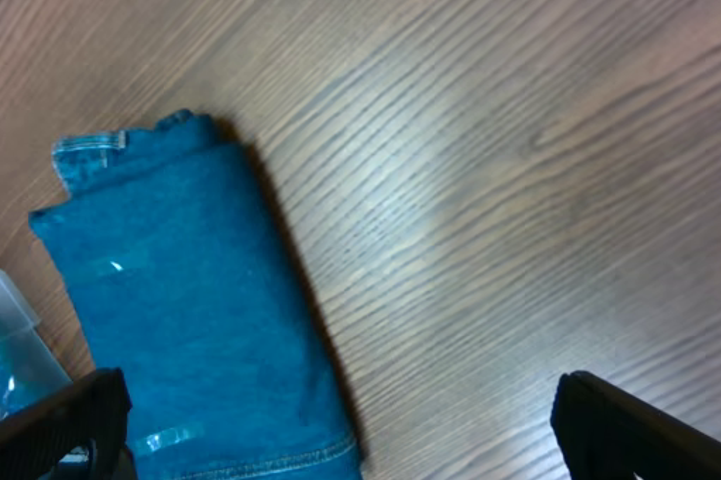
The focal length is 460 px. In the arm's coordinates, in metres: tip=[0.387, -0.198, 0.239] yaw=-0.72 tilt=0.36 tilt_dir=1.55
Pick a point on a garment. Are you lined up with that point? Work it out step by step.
Garment: at (161, 236)
Where the gripper would land: (422, 223)
Gap right in the picture ≈ -0.175 m
Gap up in the picture ≈ -0.008 m
Picture right, in the arm's axes = (cos(yaw), sin(yaw)) = (cos(-0.72), sin(-0.72)) = (0.752, -0.659)
Picture up, in the arm's axes = (-sin(yaw), cos(yaw)) = (0.659, 0.752)
Move = gap right × picture right + gap up × picture up = -0.175 × (0.752, -0.659) + (-0.008) × (0.659, 0.752) = (-0.137, 0.109) m
New position = tip + move = (0.387, -0.198) + (-0.137, 0.109) = (0.250, -0.089) m
Length of the move = √((-0.137)² + 0.109²) = 0.175 m
Lined up (within 0.02 m)? 0.175 ≥ 0.02, so no
